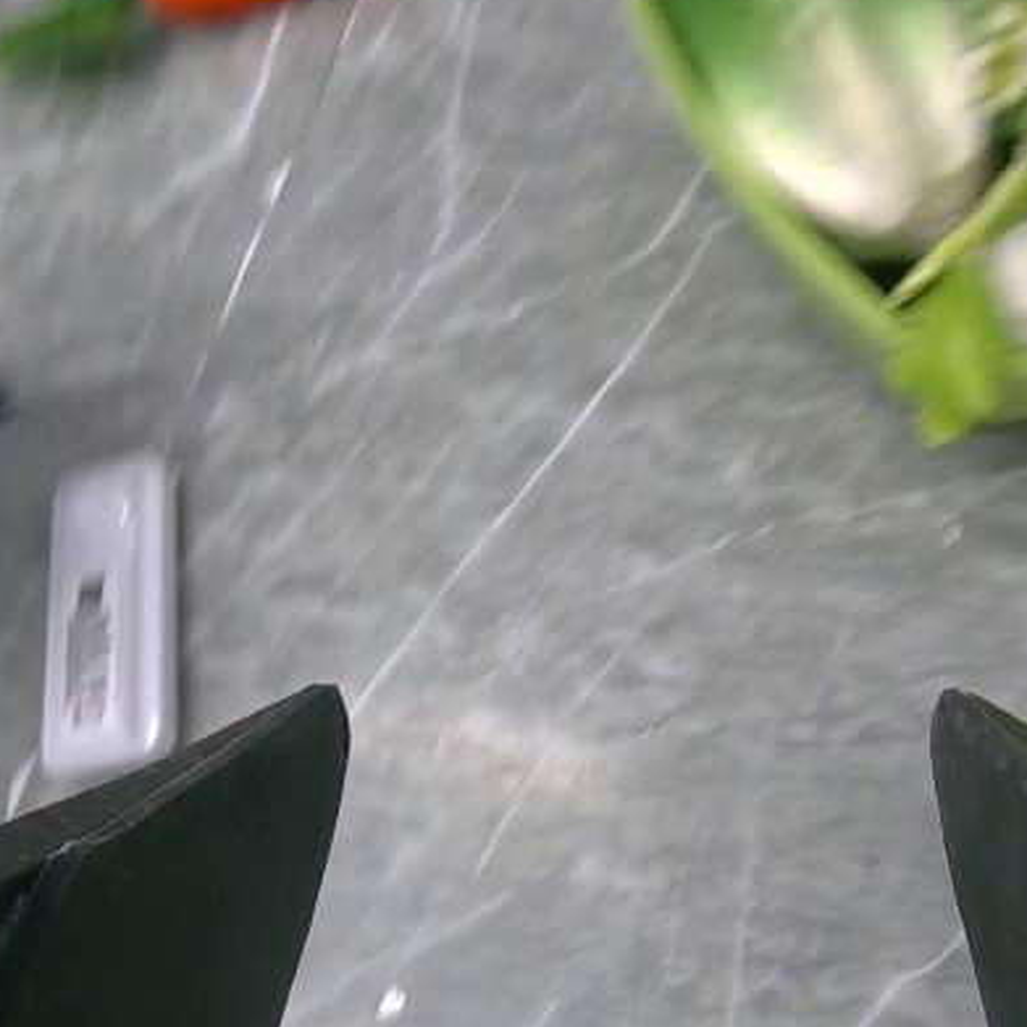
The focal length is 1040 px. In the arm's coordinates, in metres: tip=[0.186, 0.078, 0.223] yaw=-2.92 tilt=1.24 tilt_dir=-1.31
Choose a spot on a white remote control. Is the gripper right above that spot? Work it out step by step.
White remote control: at (109, 715)
Where the gripper would land: (741, 865)
Offset right in the image ≈ -0.234 m
Offset up in the image ≈ 0.054 m
Image right, in the arm's axes = (cos(yaw), sin(yaw)) = (cos(-2.92), sin(-2.92)) = (-0.976, -0.220)
Image up, in the arm's axes = (-sin(yaw), cos(yaw)) = (0.220, -0.976)
Move = offset right × image right + offset up × image up = -0.234 × (-0.976, -0.220) + 0.054 × (0.220, -0.976) = (0.240, -0.001) m
Goal = tip + move = (0.186, 0.078) + (0.240, -0.001) = (0.426, 0.077) m
Length of the move = √(0.240² + (-0.001)²) = 0.240 m
Lined up (within 0.02 m)? 0.240 ≥ 0.02, so no
